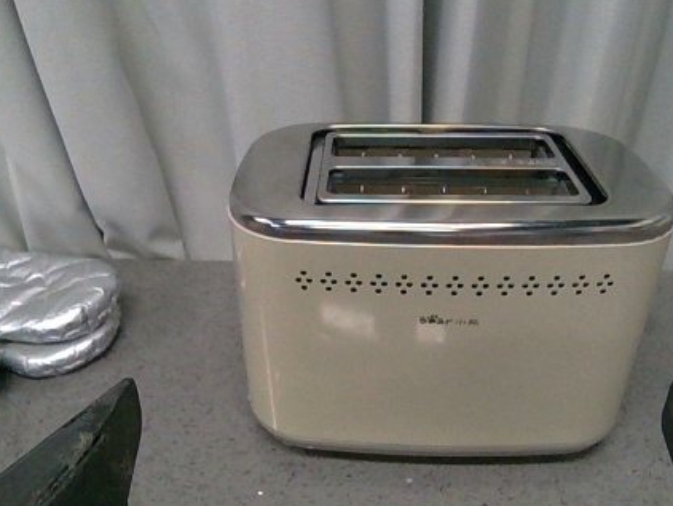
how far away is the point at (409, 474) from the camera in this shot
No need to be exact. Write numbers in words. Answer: Sixteen inches
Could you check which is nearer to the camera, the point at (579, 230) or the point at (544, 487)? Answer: The point at (579, 230)
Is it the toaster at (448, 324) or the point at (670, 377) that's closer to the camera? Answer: The toaster at (448, 324)
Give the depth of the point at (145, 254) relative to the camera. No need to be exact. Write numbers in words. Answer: Twenty-five inches
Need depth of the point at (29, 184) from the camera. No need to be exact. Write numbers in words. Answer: Twenty-three inches
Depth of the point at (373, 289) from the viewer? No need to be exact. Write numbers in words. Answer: Thirteen inches
